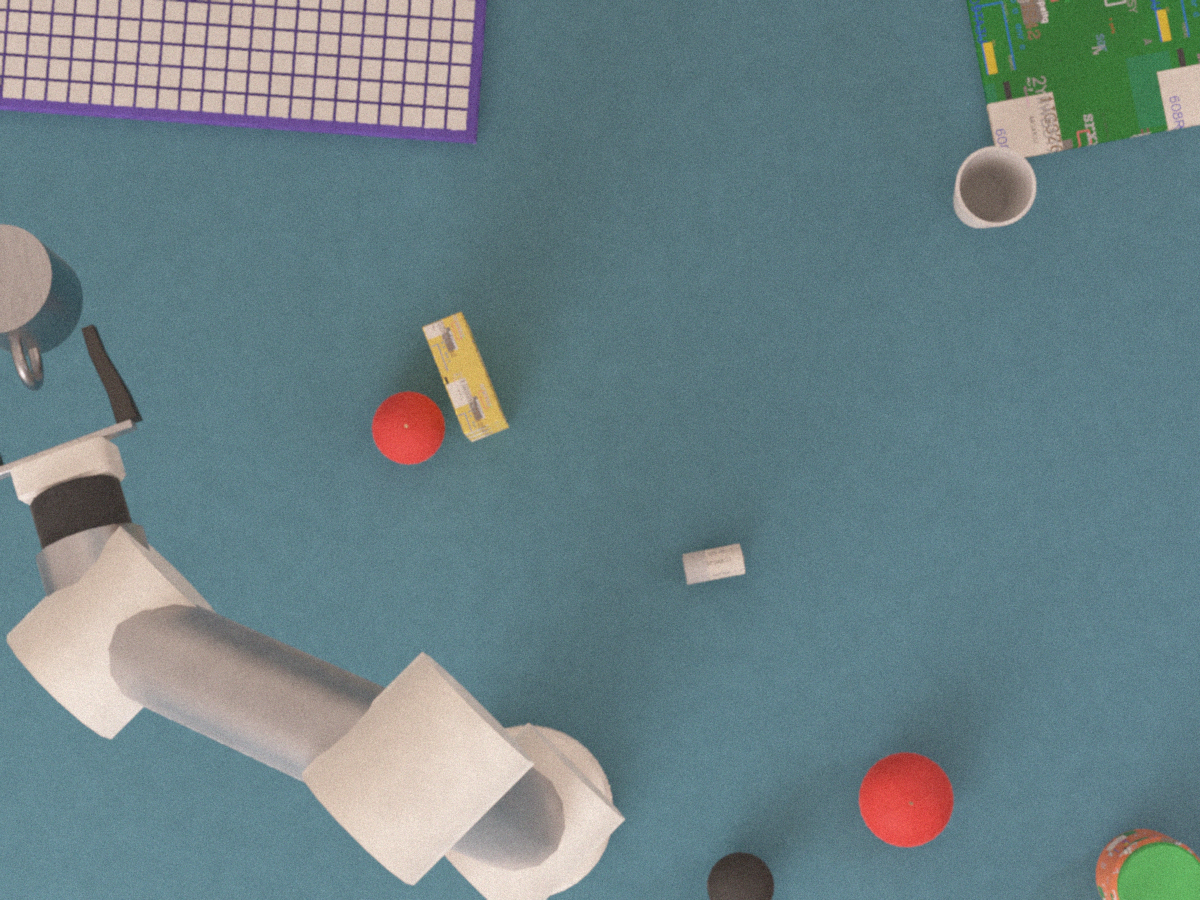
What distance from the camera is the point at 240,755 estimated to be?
2699 millimetres

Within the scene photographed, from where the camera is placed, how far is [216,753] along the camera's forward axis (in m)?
2.699

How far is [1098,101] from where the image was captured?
2.712 m

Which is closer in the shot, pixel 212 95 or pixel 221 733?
pixel 221 733

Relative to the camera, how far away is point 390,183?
2718 millimetres

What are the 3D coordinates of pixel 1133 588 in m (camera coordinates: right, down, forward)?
(0.456, 0.118, 2.705)

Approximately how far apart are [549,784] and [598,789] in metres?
0.121

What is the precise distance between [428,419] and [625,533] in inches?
7.79

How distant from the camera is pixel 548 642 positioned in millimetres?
2703

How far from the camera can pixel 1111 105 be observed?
2.712m

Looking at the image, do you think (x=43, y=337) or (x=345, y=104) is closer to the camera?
(x=43, y=337)

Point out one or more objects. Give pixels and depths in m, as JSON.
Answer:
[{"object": "box", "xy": [465, 377], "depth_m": 2.549}, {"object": "mug", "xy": [34, 302], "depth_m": 2.387}]

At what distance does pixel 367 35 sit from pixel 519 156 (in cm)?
16.6

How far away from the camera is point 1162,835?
2635 mm

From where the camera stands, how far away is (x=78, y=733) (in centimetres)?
270.0

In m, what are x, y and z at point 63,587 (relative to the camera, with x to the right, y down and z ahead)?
(-0.397, 0.102, 2.343)

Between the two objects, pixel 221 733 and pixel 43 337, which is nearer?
pixel 221 733

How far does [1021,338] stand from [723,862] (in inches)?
20.25
